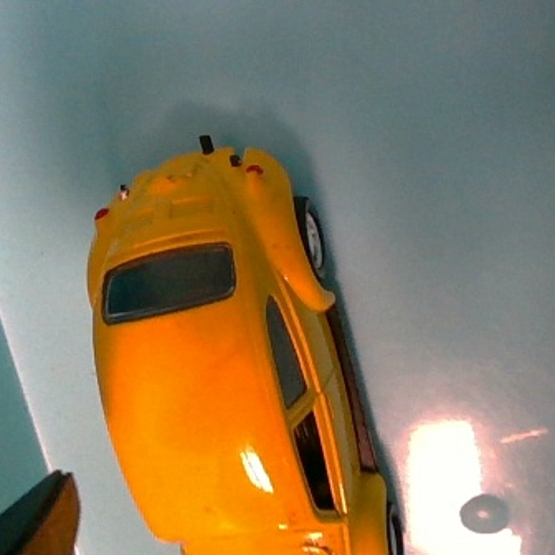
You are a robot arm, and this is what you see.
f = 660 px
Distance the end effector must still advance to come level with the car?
0.9 cm.
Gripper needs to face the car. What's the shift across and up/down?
1.4 cm left and 0.6 cm up.
